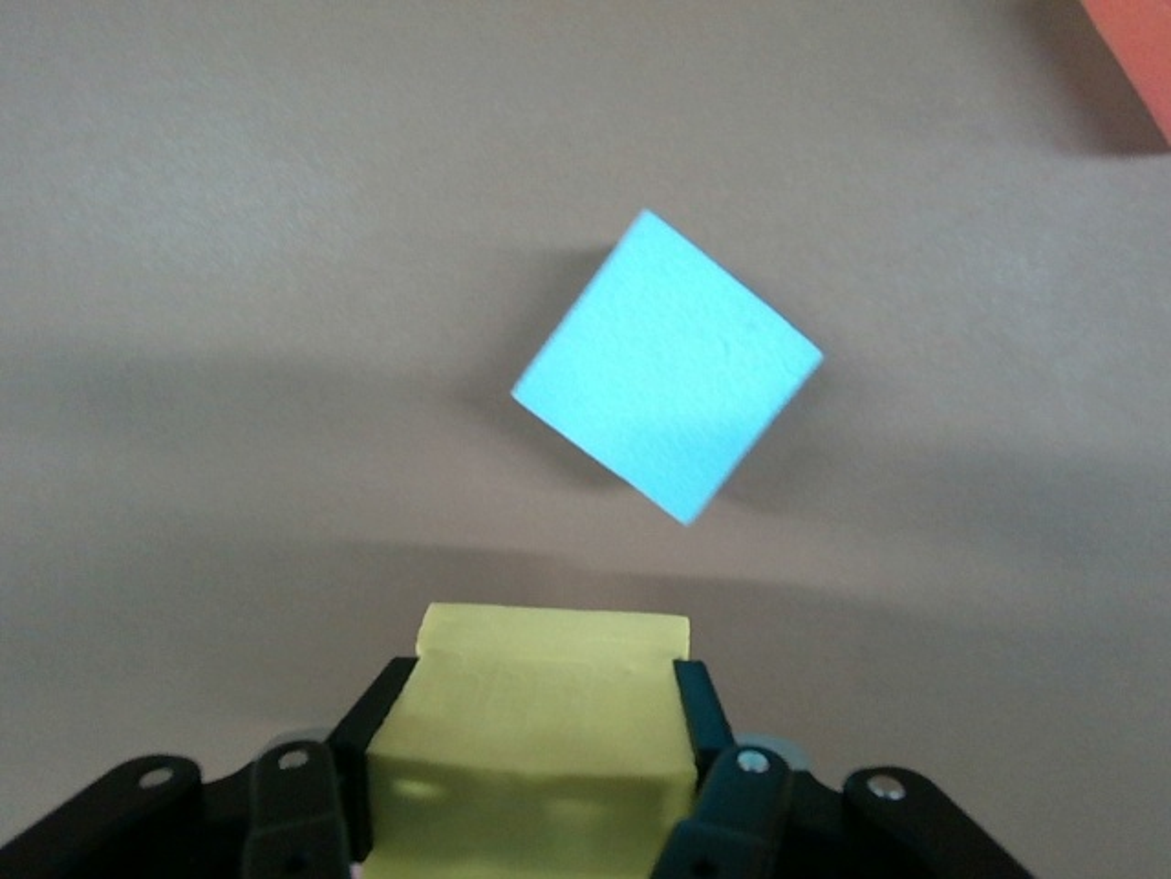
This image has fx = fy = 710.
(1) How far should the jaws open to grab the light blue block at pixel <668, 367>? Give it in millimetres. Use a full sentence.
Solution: The light blue block at pixel <668, 367> has a width of 57 millimetres.
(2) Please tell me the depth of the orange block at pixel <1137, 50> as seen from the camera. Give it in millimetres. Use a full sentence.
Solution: In camera coordinates, the orange block at pixel <1137, 50> has a depth of 216 millimetres.
